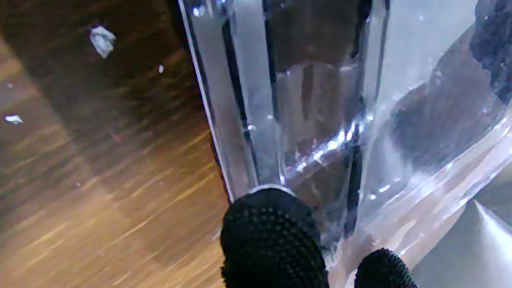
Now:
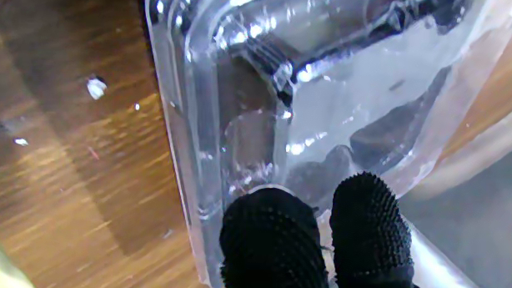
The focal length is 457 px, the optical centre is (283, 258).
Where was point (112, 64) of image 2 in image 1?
[118, 6]
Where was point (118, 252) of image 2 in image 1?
[160, 259]
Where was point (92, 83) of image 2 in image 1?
[96, 32]
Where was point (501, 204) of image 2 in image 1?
out of view
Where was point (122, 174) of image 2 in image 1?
[151, 161]
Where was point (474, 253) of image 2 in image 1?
out of view
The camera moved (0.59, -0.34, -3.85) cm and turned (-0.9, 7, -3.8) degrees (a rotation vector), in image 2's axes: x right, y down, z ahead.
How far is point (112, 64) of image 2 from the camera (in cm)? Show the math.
In image 1: (118, 6)
Lens distortion: small
With the camera's turn undone = (118, 6) rotated by (0.9, -7, 3.8) degrees = (69, -30)
Shift in y = -30 - 64 = -94 px
Pixels from centre = -30 - 258 = -288 px
Depth = (focal length · move down - pixels from centre · move ahead) / shift = (457 · (-0.34) - (-288) · (-3.85)) / (-94) = (-155.38 - 1108.8) / (-94) = -1264.18 / (-94) = 13.4 cm
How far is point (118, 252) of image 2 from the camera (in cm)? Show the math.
In image 1: (160, 259)
Lens distortion: small
With the camera's turn undone = (160, 259) rotated by (0.9, -7, 3.8) degrees = (98, 241)
Shift in x = 98 - 118 = -20 px
Pixels from centre = 98 - 283 = -185 px
Depth = (focal length · move right - pixels from centre · move ahead) / shift = (457 · 0.59 - (-185) · (-3.85)) / (-20) = (269.63 - 712.25) / (-20) = -442.62 / (-20) = 22.1 cm
